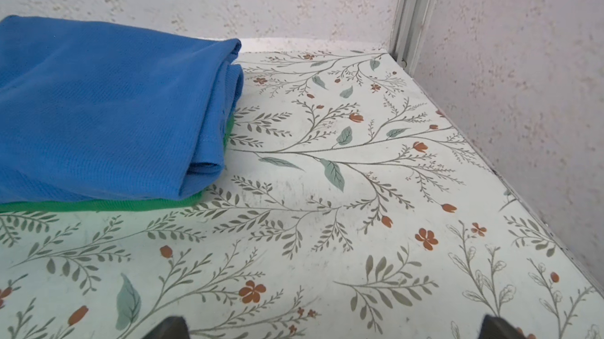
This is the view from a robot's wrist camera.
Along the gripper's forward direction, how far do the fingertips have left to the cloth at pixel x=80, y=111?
Looks like 11.5 cm.
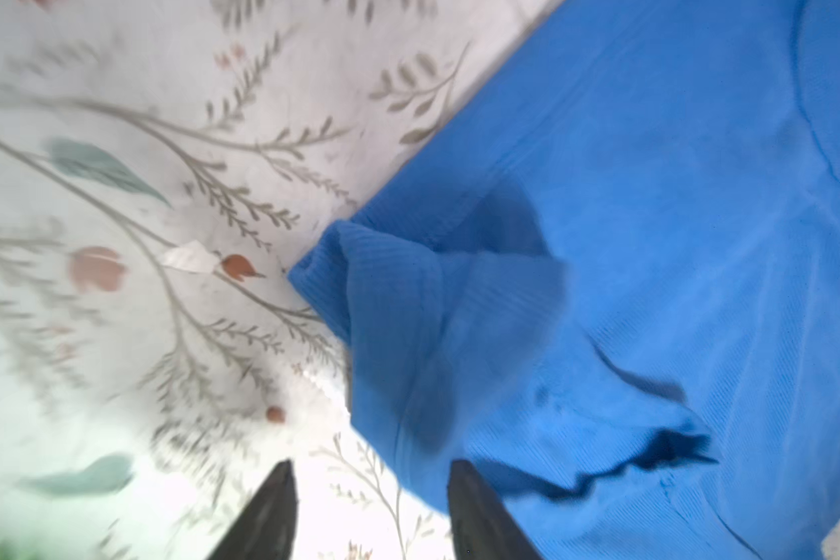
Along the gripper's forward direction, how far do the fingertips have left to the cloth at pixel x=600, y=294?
Looks like 4.6 cm.
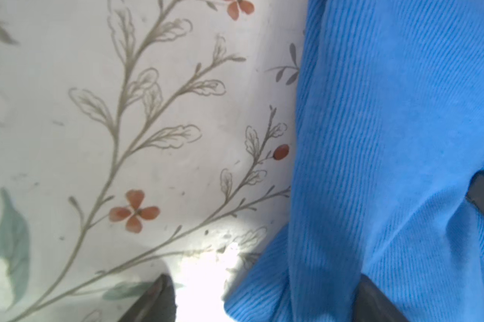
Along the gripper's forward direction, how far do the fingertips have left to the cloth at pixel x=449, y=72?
Looks like 3.6 cm.
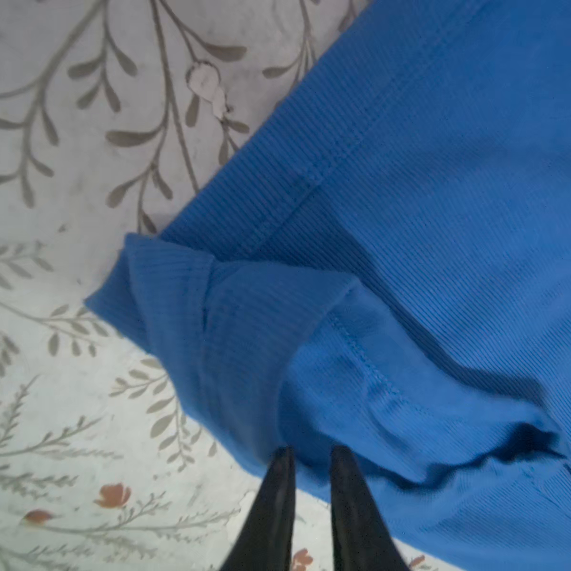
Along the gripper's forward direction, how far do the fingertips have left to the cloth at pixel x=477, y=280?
Looks like 5.1 cm.
